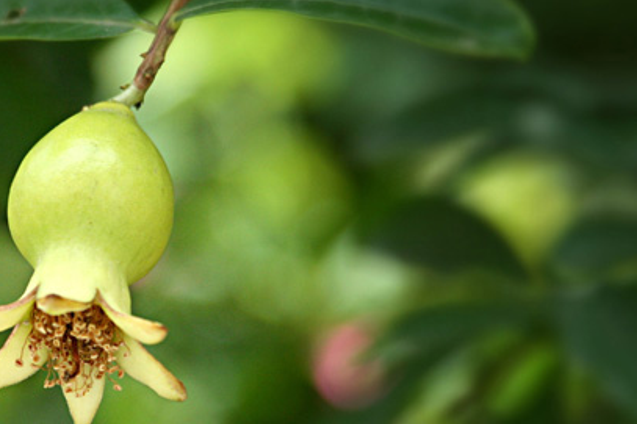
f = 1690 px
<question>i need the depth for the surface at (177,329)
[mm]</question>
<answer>roughly 525 mm</answer>
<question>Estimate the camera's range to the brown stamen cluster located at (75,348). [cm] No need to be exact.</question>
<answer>roughly 26 cm</answer>
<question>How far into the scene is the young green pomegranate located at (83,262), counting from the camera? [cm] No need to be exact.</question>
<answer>roughly 23 cm</answer>
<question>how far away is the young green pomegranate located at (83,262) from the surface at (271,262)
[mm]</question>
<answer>roughly 323 mm</answer>
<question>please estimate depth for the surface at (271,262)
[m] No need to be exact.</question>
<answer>roughly 0.55 m</answer>
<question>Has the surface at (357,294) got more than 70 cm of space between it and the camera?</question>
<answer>no</answer>
